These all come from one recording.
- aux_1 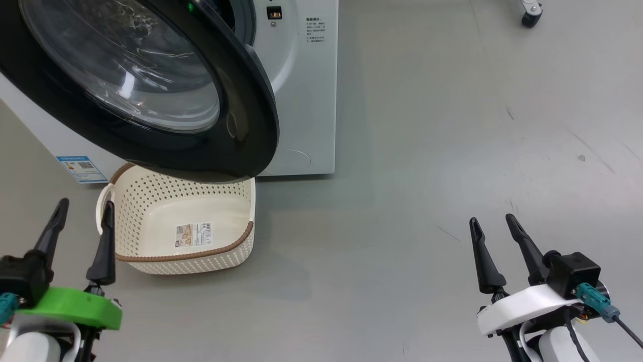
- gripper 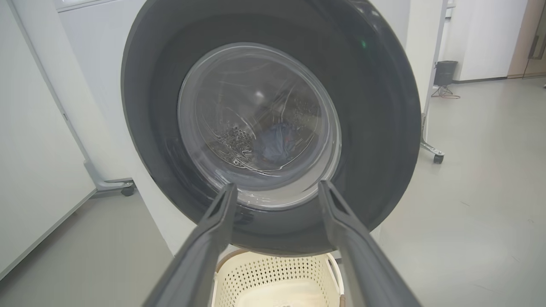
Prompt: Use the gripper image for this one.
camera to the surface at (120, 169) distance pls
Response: 42.8 inches.

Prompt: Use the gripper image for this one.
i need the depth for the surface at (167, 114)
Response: 16.8 inches.

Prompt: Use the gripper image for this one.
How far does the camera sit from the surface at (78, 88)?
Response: 35.1 inches.

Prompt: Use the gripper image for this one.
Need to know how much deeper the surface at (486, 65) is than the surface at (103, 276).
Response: 72.3 inches.

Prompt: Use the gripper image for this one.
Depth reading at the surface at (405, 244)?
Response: 27.6 inches.

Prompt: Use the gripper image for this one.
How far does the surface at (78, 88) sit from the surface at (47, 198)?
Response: 19.5 inches.

